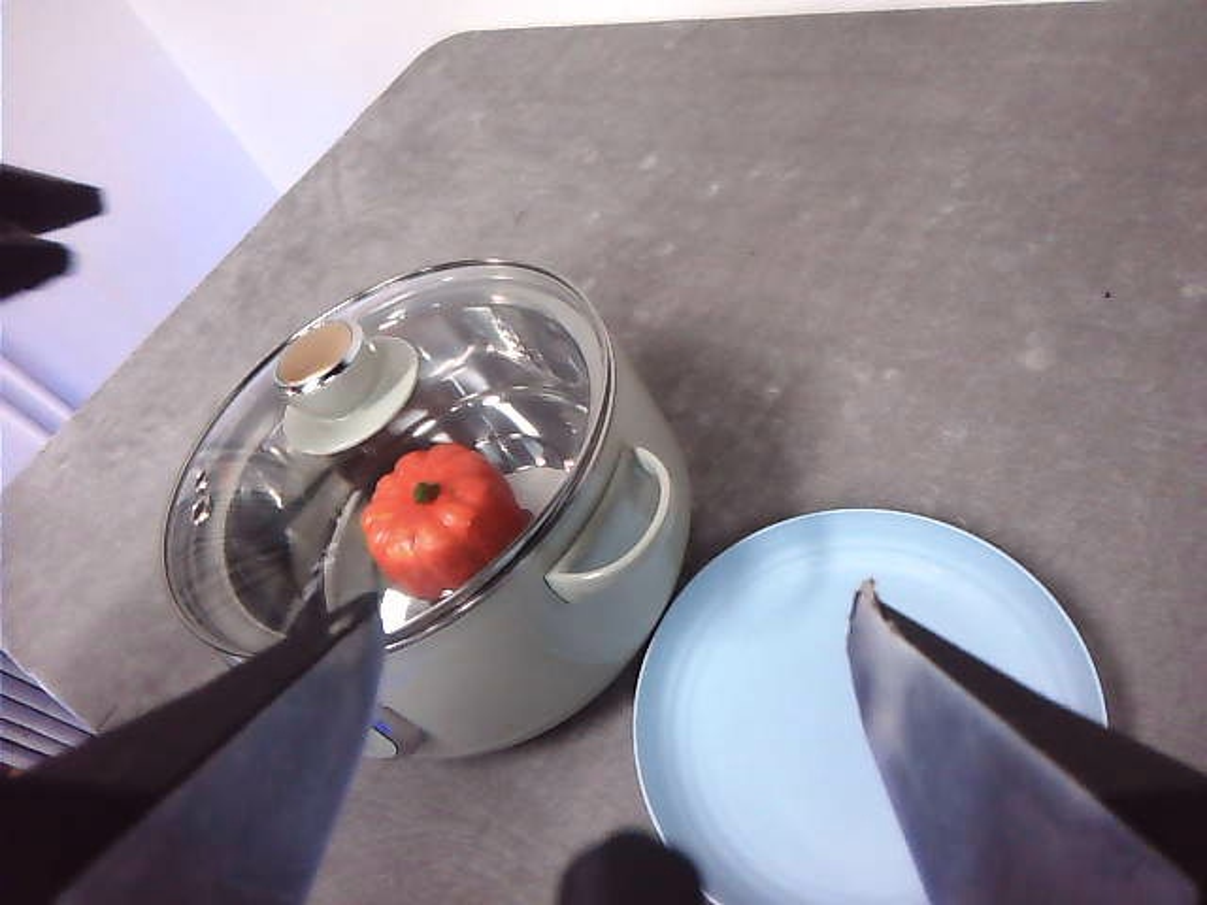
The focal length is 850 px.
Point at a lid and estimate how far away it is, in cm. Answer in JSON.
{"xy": [483, 357], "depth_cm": 49.9}
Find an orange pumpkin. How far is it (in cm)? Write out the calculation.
Position in the image: (442, 513)
Opposite edges: (383, 572), (491, 464)
Size in pixels = sqrt((491 - 383)^2 + (572 - 464)^2) = 153 px
Actual size ≈ 7.4 cm
Depth = focal length * actual size / size in pixels = 850 * 7.4 / 153 = 41.1 cm
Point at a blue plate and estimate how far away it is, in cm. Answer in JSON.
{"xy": [757, 768], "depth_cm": 8.1}
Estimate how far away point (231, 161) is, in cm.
137.1
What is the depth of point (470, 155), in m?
0.829
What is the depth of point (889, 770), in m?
0.103
